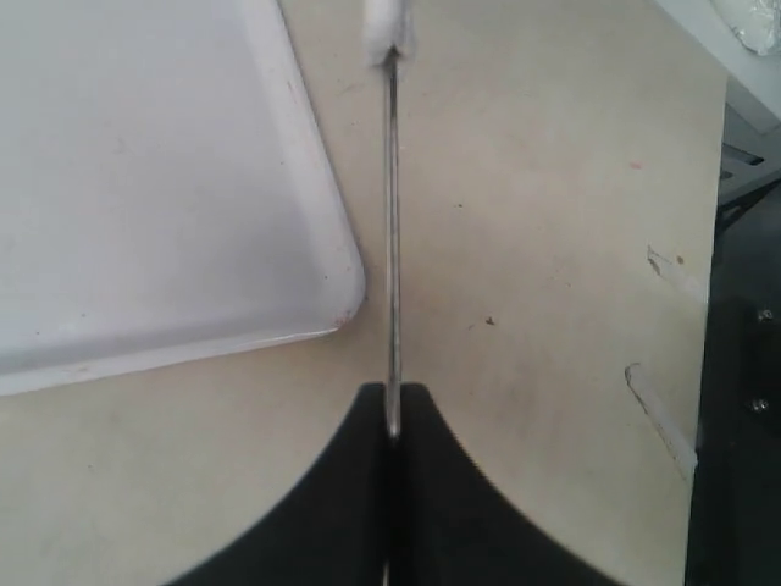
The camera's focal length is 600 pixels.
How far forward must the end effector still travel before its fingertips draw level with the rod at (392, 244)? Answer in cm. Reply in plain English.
The axial distance from the jaws to the rod at (392, 244) is 19.3 centimetres.
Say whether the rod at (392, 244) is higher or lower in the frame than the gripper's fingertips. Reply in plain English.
In the frame, the rod at (392, 244) appears higher than the gripper's fingertips.
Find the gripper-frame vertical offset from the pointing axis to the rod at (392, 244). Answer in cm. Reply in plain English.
The TCP, moving up or down in the end effector's frame to center on the rod at (392, 244), needs to go 2.7 centimetres down.
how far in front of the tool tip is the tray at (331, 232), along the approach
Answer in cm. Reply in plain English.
Only counting the approach direction, the tray at (331, 232) is forward of the fingertip plane by 17.6 centimetres.
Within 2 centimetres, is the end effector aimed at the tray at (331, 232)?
no
